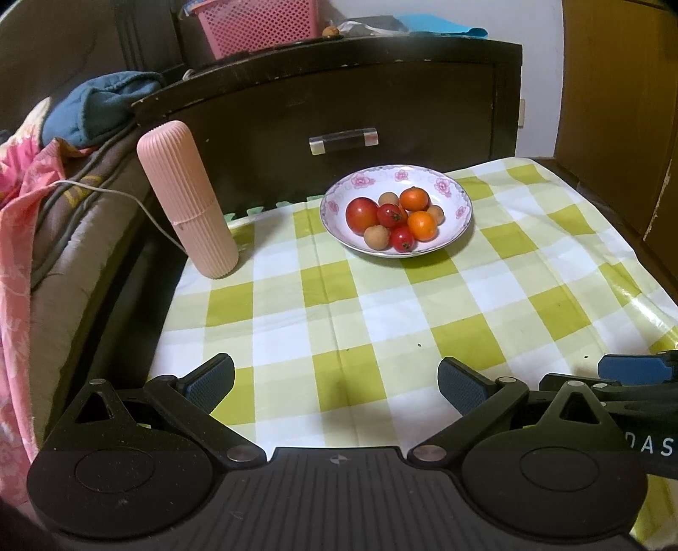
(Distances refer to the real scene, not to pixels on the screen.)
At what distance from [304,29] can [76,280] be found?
1.873 feet

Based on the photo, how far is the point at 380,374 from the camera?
0.266 metres

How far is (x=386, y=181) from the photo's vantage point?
1.418ft

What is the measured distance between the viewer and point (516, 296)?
0.294 m

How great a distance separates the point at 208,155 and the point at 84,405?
0.417 m

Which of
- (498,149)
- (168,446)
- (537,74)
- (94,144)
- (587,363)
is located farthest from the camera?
(537,74)

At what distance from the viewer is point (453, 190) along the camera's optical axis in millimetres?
382

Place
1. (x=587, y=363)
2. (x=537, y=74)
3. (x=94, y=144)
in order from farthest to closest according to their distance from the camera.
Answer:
(x=537, y=74), (x=94, y=144), (x=587, y=363)

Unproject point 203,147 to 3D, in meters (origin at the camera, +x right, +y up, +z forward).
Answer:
(-0.191, 0.197, 0.389)

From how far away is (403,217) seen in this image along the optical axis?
13.80 inches

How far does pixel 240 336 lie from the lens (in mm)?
312

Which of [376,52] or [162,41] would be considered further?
[162,41]

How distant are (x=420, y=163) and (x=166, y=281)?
405 millimetres

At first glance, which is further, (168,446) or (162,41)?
(162,41)

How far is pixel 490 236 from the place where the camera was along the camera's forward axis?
35.6 centimetres

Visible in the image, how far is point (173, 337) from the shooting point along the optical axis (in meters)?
0.317

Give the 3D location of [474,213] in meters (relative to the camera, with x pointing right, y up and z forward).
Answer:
(0.182, 0.098, 0.389)

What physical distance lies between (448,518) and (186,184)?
1.065 ft

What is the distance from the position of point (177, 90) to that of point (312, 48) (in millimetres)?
183

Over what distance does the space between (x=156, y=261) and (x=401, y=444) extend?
1.297ft

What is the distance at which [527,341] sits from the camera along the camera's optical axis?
0.259 metres

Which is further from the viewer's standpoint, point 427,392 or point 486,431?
point 427,392

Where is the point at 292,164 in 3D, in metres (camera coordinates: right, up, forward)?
(-0.066, 0.175, 0.426)
